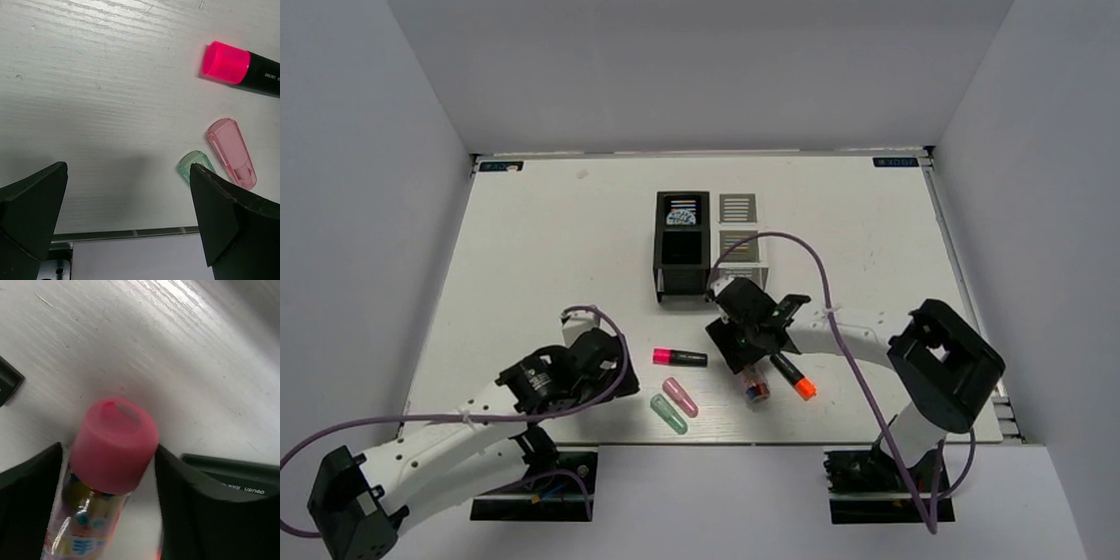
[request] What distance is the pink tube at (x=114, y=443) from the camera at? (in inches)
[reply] 4.4
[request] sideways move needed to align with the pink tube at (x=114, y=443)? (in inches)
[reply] 0.2 to the right
